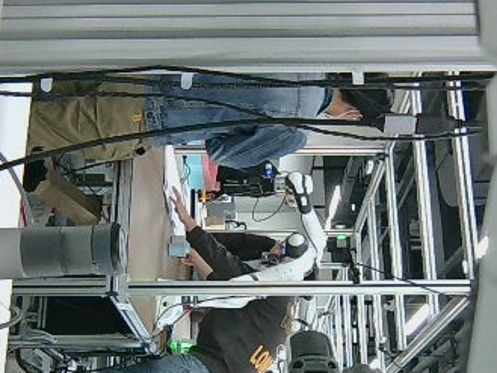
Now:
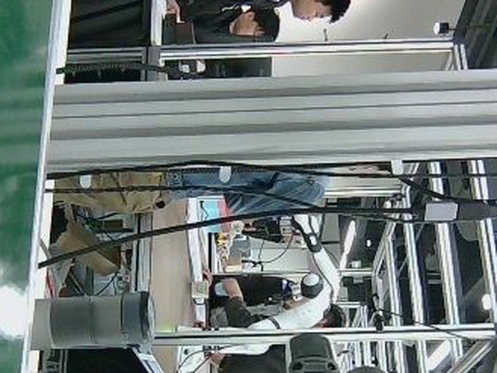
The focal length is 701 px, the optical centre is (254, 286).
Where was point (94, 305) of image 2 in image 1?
[64, 235]
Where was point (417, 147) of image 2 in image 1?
[379, 58]
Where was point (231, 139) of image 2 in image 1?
[192, 44]
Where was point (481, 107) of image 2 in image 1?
[442, 19]
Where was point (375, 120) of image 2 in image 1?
[336, 28]
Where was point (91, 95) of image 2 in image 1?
out of view
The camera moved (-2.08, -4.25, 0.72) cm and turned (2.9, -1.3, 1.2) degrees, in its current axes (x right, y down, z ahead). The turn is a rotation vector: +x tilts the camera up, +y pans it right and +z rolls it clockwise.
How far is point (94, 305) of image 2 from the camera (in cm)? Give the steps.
Match in image 1: (64, 235)
Lens distortion: small
Corrected for the turn = (64, 235) rotated by (-2.9, 1.3, -1.2) degrees = (81, 275)
Disparity in y = 275 − 305 = -30 px
Pixels from centre = 275 − 286 = -11 px
Depth = (focal length × move down − pixels from centre × move ahead) / disparity = (701 × (-4.25) − (-11) × 0.72) / (-30) = (-2979.25 − (-7.92)) / (-30) = -2971.33 / (-30) = 99.0 cm
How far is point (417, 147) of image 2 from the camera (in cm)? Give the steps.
Match in image 1: (379, 58)
Lens distortion: small
Corrected for the turn = (379, 58) rotated by (-2.9, 1.3, -1.2) degrees = (389, 93)
Disparity in y = 93 − 147 = -54 px
Pixels from centre = 93 − 286 = -193 px
Depth = (focal length × move down − pixels from centre × move ahead) / disparity = (701 × (-4.25) − (-193) × 0.72) / (-54) = (-2979.25 − (-138.96)) / (-54) = -2840.29 / (-54) = 52.6 cm
